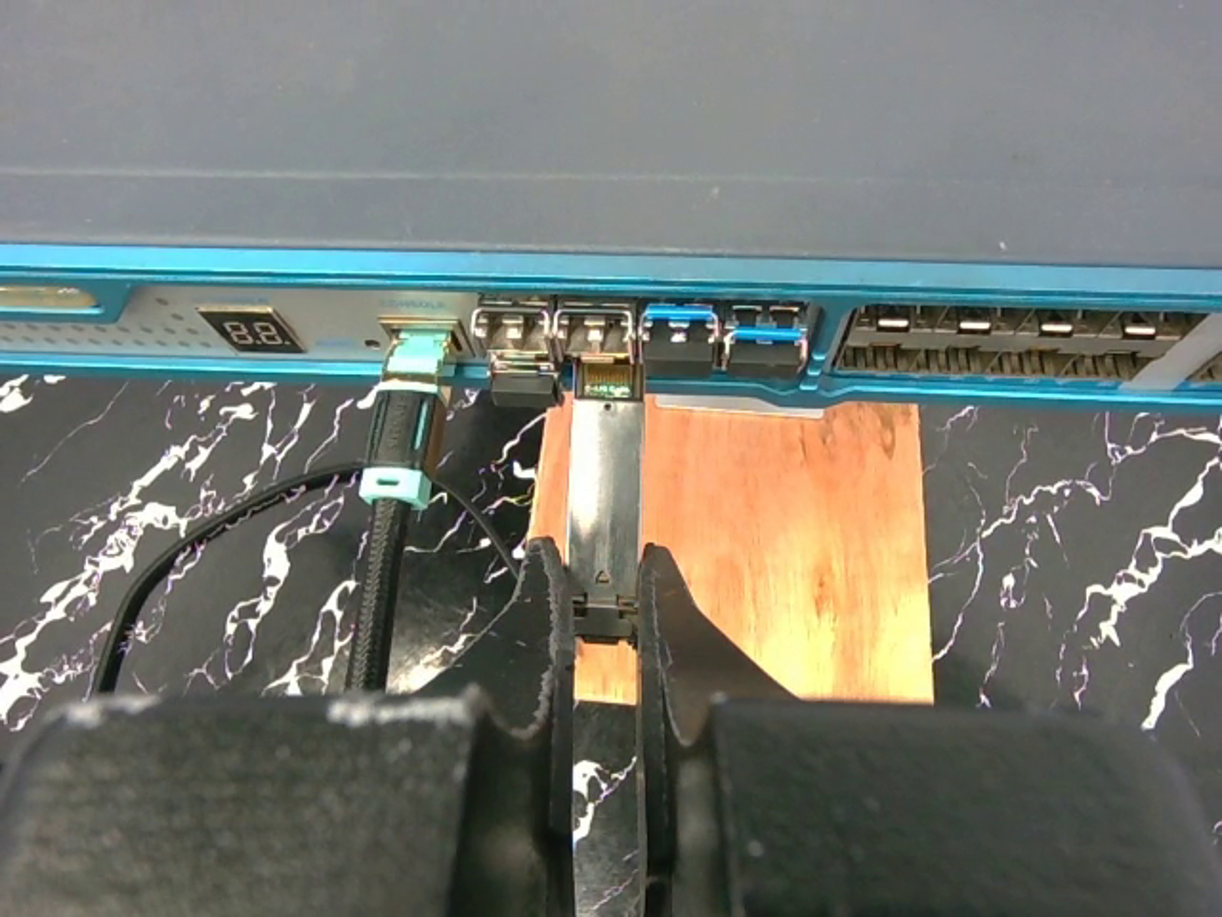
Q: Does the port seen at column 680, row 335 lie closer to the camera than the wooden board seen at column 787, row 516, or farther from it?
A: Closer
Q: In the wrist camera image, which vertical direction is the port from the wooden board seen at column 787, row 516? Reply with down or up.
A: Up
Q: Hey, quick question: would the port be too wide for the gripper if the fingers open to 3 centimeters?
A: No
